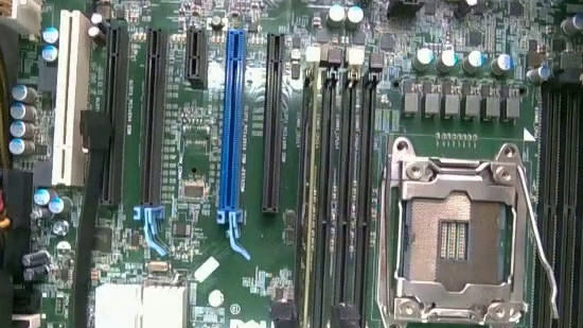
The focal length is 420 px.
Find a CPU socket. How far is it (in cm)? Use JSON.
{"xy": [454, 240], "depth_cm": 21.5}
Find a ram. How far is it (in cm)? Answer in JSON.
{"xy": [308, 208], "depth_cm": 21.5}
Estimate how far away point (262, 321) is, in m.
0.217
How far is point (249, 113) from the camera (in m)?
0.218
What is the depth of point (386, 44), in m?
0.218
